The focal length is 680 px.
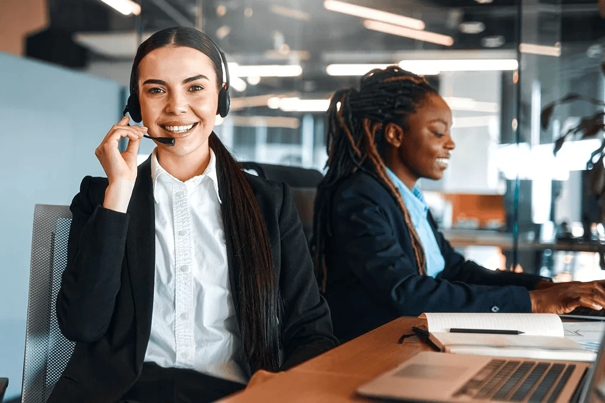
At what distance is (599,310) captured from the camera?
1.61 meters

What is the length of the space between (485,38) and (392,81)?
84.8 inches

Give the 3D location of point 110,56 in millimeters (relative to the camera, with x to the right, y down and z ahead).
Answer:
(-1030, -777, 3619)

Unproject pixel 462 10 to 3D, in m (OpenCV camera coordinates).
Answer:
(0.99, -1.19, 4.20)

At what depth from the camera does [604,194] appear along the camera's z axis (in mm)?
3162

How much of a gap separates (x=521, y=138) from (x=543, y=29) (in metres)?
0.64

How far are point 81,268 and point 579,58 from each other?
3.38 metres

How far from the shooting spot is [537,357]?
107cm

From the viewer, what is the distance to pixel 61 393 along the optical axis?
127 cm

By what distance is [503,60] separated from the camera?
4016 mm

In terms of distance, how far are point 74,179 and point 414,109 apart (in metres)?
1.84

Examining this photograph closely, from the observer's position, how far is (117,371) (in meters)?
1.28

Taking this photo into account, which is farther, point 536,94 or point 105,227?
point 536,94

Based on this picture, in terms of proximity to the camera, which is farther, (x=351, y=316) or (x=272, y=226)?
(x=351, y=316)

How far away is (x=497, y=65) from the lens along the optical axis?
4.03 meters

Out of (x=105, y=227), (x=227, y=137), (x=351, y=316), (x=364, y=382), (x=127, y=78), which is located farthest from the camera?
(x=227, y=137)

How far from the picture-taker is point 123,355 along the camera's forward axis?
1.29 meters

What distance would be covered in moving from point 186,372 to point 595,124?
2600mm

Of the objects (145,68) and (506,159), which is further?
(506,159)

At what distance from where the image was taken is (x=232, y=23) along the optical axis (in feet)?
14.4

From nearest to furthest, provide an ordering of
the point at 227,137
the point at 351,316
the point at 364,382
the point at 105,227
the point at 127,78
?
the point at 364,382 < the point at 105,227 < the point at 351,316 < the point at 127,78 < the point at 227,137

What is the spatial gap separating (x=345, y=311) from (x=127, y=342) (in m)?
0.76

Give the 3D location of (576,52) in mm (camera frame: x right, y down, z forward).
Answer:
(1565, -852, 3861)
